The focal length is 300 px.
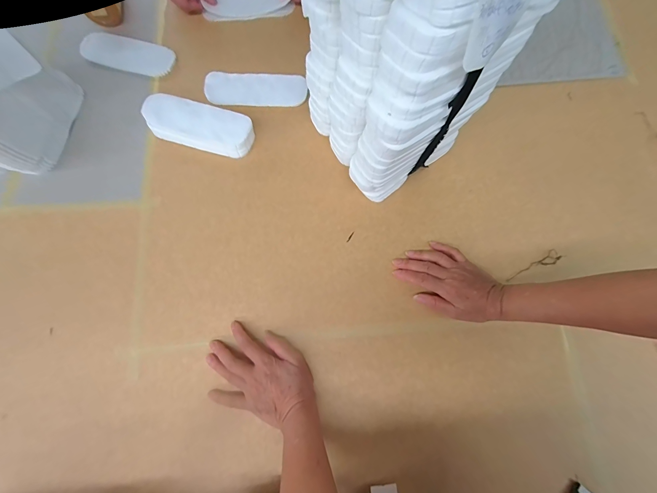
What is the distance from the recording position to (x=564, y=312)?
0.357 meters

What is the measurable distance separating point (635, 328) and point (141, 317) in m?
0.632

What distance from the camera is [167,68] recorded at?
575mm

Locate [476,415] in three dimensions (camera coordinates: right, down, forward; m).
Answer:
(0.211, 0.240, 0.427)

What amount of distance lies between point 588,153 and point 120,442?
0.884 meters

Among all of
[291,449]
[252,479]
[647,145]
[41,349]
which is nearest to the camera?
[291,449]

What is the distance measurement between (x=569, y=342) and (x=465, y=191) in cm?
27.8

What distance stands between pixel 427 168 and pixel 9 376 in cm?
72.8

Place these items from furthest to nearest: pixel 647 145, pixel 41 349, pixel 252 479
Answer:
pixel 647 145, pixel 41 349, pixel 252 479

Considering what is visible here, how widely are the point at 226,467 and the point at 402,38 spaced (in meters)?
0.549

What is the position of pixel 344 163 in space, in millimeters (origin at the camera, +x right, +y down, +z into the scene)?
(28, -146, 528)

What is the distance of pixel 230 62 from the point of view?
58.8cm

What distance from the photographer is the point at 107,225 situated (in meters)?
0.504

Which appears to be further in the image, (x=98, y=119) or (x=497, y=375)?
(x=98, y=119)

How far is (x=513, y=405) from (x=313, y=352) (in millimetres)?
298

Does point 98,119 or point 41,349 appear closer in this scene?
point 41,349

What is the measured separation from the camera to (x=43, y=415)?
1.414ft

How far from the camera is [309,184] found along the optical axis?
0.527m

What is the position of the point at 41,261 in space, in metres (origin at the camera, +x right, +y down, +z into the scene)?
(-0.467, 0.024, 0.489)

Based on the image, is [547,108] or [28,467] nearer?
[28,467]

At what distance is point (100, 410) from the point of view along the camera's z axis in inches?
16.99

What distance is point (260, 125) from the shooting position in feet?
1.804

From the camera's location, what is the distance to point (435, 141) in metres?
0.427
